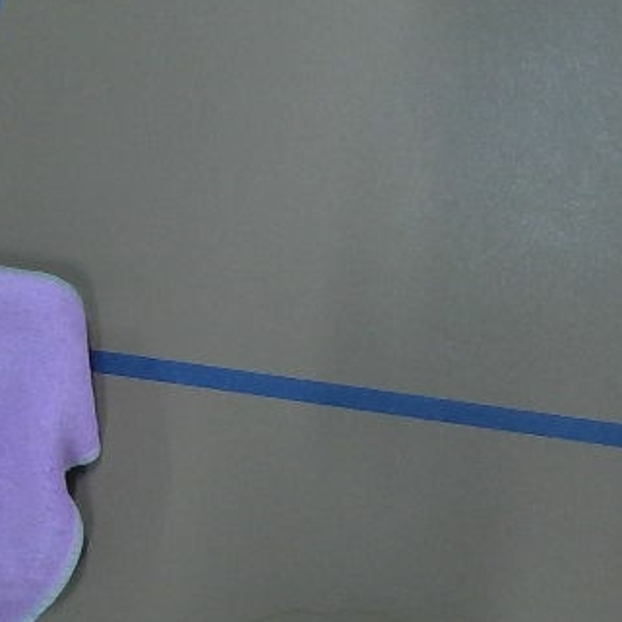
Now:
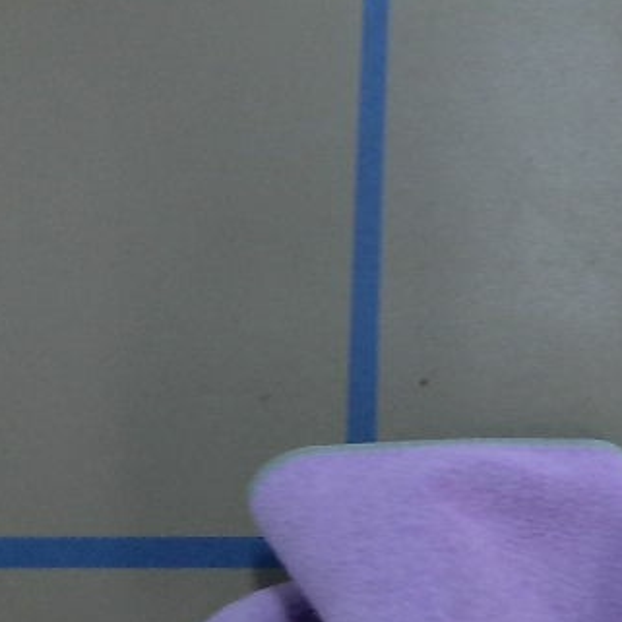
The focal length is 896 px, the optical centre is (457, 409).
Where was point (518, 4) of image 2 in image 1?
out of view
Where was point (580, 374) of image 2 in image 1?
[79, 231]
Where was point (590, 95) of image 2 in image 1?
[145, 20]
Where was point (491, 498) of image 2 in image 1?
out of view
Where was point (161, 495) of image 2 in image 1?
out of view
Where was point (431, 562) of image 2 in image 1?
out of view
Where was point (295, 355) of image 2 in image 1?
out of view
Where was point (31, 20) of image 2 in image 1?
out of view
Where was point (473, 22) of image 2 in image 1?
out of view
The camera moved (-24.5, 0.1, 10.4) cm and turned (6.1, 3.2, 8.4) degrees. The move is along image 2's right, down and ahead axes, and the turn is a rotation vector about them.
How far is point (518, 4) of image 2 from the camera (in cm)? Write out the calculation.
Same point in image 1: out of view, so can't triangulate
Depth: about 34.4 cm
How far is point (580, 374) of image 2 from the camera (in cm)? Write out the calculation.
Same point in image 1: (79, 231)
Lens distortion: small
Without the rotation = (79, 231) rotated by (-6.1, -3.2, -8.4) degrees = (8, 386)
Parallax in x = 8 - 580 = -572 px
Pixels from centre = 8 - 457 = -449 px
Depth = (focal length * move right - pixels from centre * move ahead) / parallax = (896 * (-24.5) - (-449) * 10.4) / (-572) = (-21952 - (-4669.6)) / (-572) = -17282.4 / (-572) = 30.2 cm
